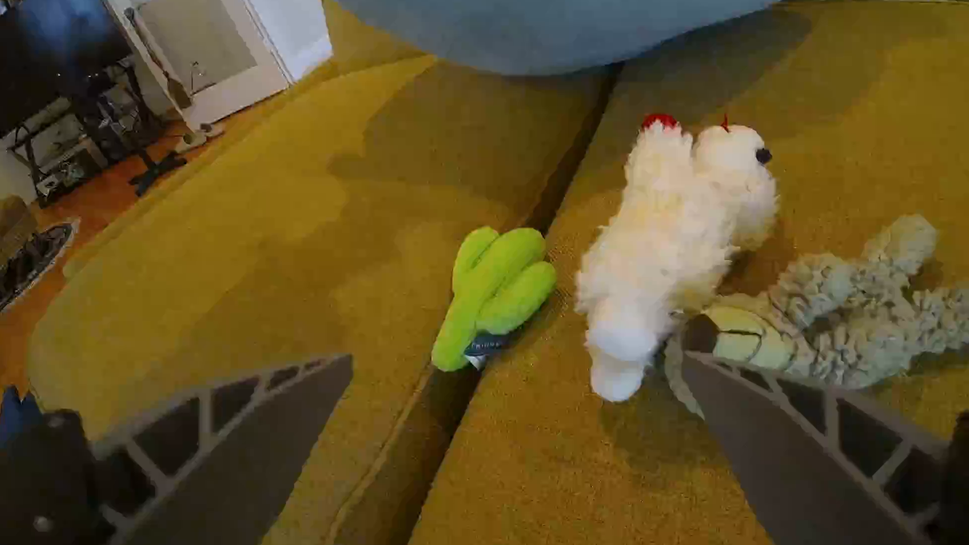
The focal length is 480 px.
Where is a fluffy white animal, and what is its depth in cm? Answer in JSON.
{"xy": [700, 200], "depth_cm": 22.7}
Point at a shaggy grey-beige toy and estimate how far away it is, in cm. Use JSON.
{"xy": [837, 320], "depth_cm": 18.1}
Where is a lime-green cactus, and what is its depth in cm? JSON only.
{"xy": [505, 279], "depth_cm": 30.1}
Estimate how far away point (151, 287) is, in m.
0.419
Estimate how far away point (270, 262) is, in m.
0.385
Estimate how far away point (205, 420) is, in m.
0.072
